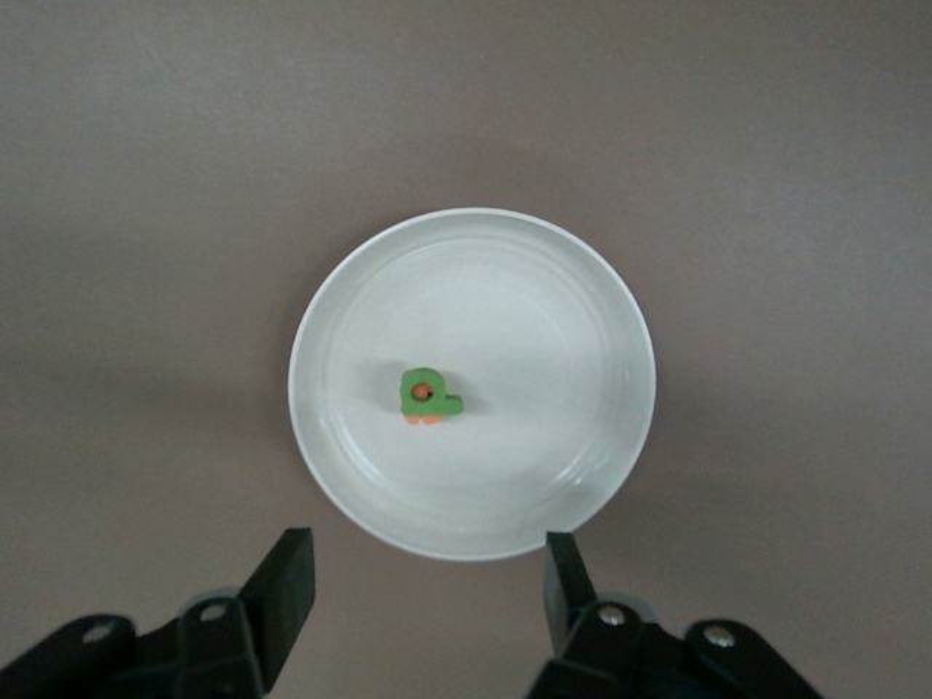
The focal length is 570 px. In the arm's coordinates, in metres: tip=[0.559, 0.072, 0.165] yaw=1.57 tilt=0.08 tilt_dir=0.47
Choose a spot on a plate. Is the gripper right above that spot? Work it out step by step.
Plate: at (490, 297)
Where the gripper would land: (436, 417)
Offset right in the image: about 0.031 m
Offset up in the image: about 0.059 m
Image right, in the arm's axes = (cos(yaw), sin(yaw)) = (cos(1.57), sin(1.57)) = (0.001, 1.000)
Image up, in the arm's axes = (-sin(yaw), cos(yaw)) = (-1.000, 0.001)
Move = offset right * image right + offset up * image up = 0.031 * (0.001, 1.000) + 0.059 * (-1.000, 0.001) = (-0.059, 0.031) m
New position = tip + move = (0.559, 0.072) + (-0.059, 0.031) = (0.500, 0.103) m
Distance to move = sqrt((-0.059)^2 + 0.031^2) = 0.067 m
Lined up (within 0.02 m)? 0.067 >= 0.02, so no
